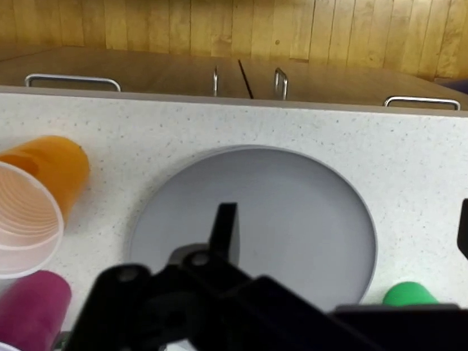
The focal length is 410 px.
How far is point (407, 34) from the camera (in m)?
1.272
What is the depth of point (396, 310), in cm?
9.7
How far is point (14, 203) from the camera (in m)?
0.347
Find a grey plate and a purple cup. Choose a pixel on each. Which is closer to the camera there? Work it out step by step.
Grey plate: pixel (306, 233), depth ≈ 44.6 cm
Purple cup: pixel (36, 301), depth ≈ 37.8 cm
Compare the depths: 37.8 < 44.6
Closer to the camera: purple cup
